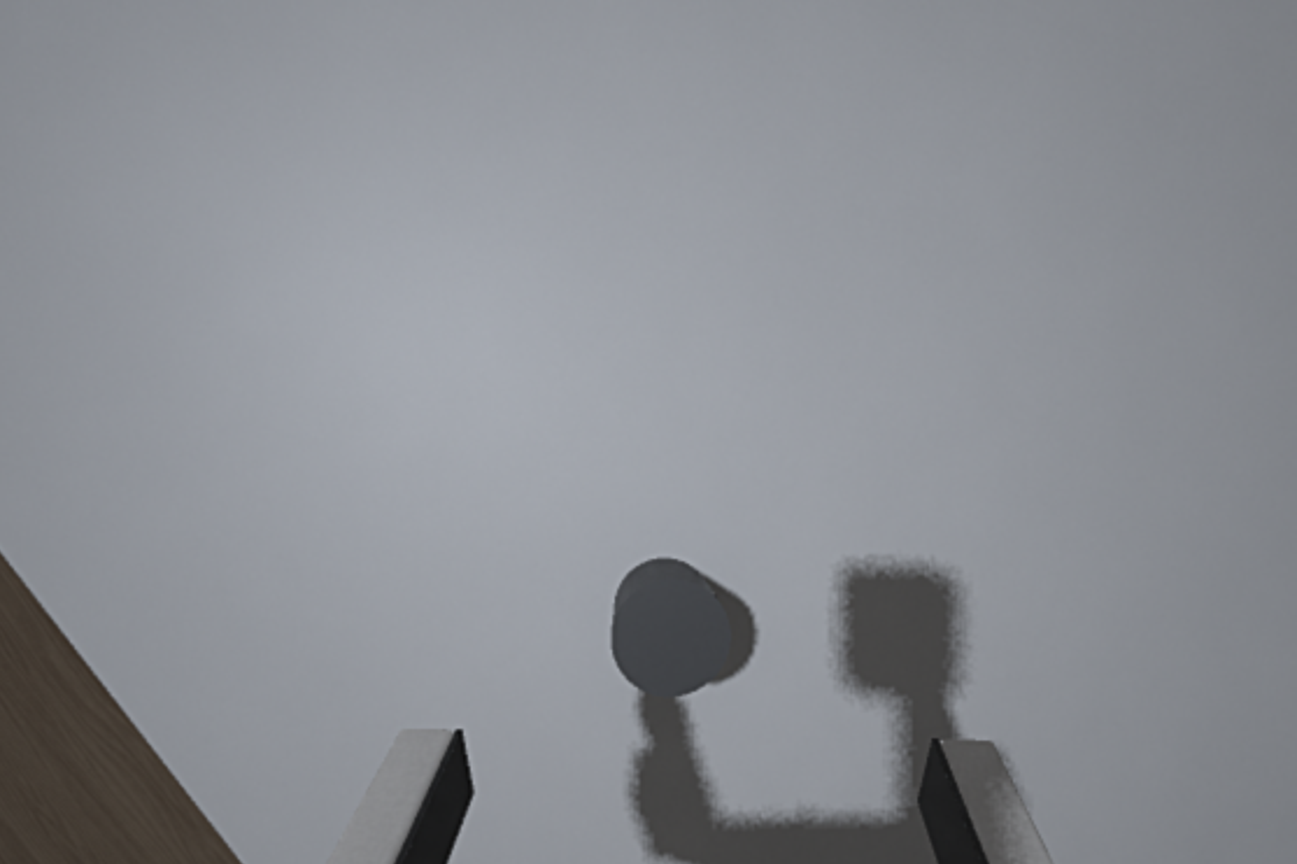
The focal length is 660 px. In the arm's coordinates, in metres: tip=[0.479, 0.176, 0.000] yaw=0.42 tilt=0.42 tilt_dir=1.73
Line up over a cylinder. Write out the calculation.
Cylinder: pixel (669, 629)
Spot straight below the gripper: (669, 643)
Gap right in the picture ≈ 0.000 m
Gap up in the picture ≈ 0.004 m
Picture right, in the arm's axes = (cos(yaw), sin(yaw)) = (cos(0.42), sin(0.42)) = (0.913, 0.408)
Picture up, in the arm's axes = (-sin(yaw), cos(yaw)) = (-0.408, 0.913)
Move = gap right * picture right + gap up * picture up = 0.000 * (0.913, 0.408) + 0.004 * (-0.408, 0.913) = (-0.002, 0.004) m
Goal = tip + move = (0.479, 0.176) + (-0.002, 0.004) = (0.477, 0.180) m
Length of the move = sqrt((-0.002)^2 + 0.004^2) = 0.004 m
Already lined up (within 0.02 m)? 0.004 < 0.02, so yes
